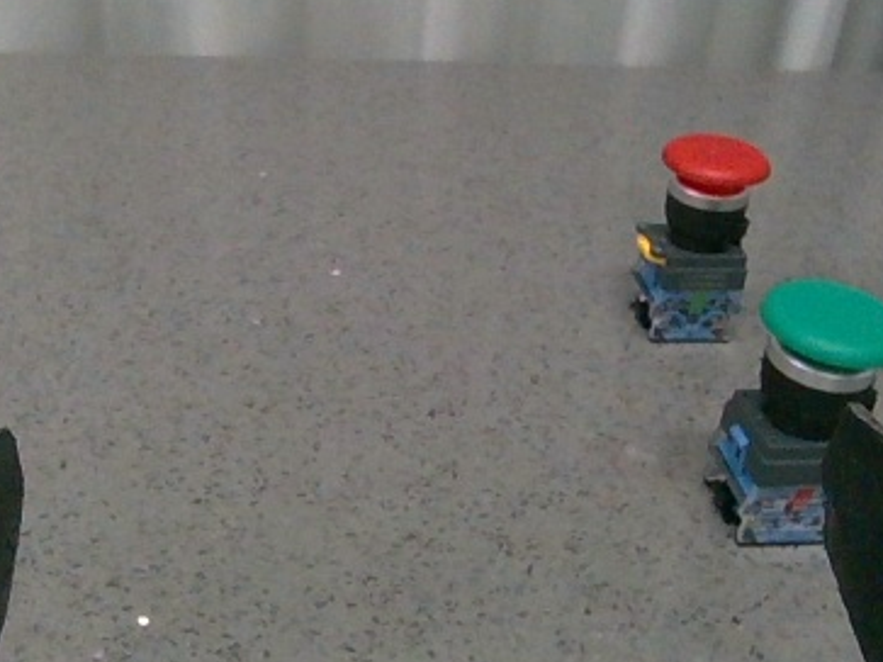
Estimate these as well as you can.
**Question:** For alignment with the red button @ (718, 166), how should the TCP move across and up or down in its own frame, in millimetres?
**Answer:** Right: 138 mm / down: 81 mm

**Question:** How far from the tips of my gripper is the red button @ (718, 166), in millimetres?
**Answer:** 290 mm

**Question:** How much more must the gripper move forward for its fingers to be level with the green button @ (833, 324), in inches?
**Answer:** 5.4 in

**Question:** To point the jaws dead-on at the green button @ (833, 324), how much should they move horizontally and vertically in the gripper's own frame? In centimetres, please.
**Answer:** Right: 13.1 cm / down: 7.9 cm

